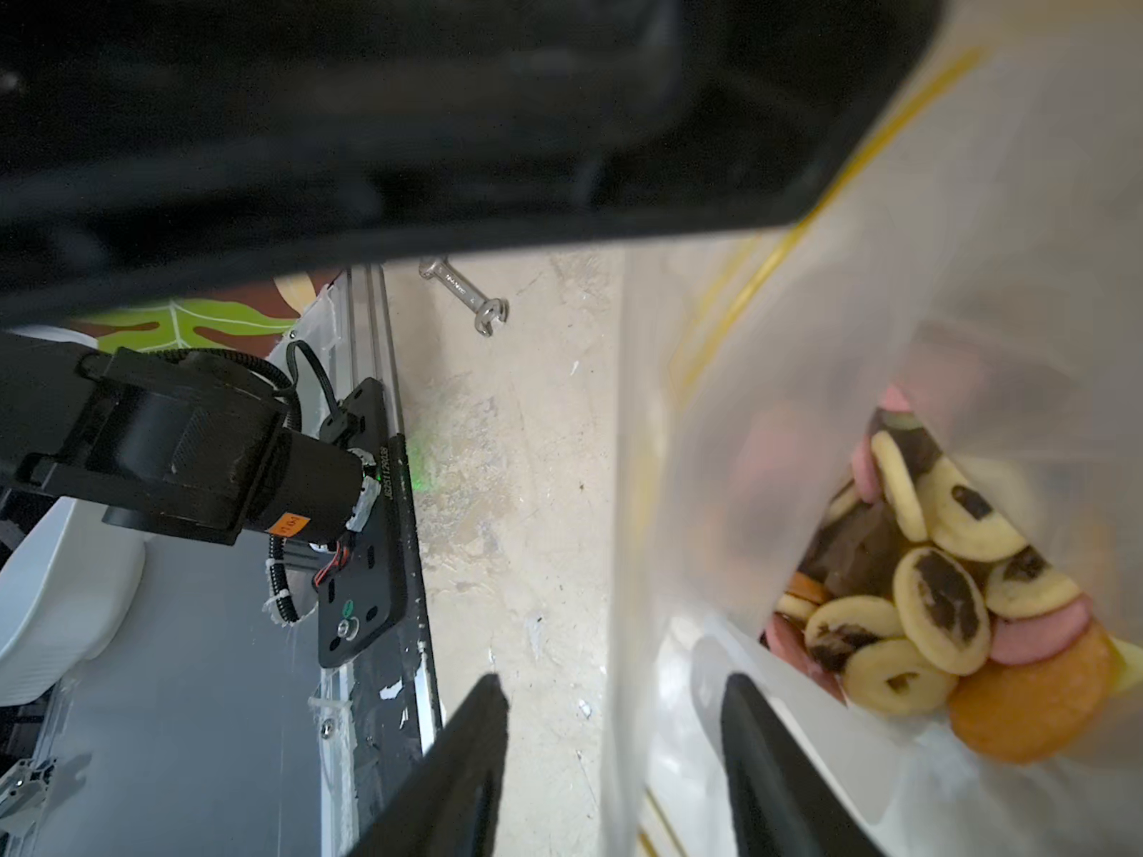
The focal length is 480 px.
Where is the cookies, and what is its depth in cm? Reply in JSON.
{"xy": [944, 593], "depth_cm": 12.6}
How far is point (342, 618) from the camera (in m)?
0.305
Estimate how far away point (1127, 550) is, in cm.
13.6
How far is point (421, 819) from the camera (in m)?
0.061
